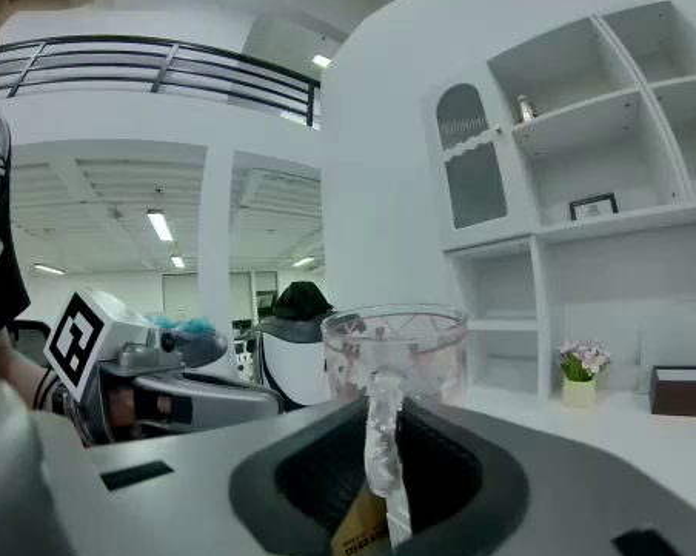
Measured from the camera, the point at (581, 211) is 0.5 meters away.
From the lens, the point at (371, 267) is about 1.5 meters away.
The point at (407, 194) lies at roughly 1.2 meters from the camera.
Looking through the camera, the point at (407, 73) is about 1.2 meters away.
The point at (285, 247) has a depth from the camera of 5.1 meters.
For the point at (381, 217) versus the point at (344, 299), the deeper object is the point at (344, 299).
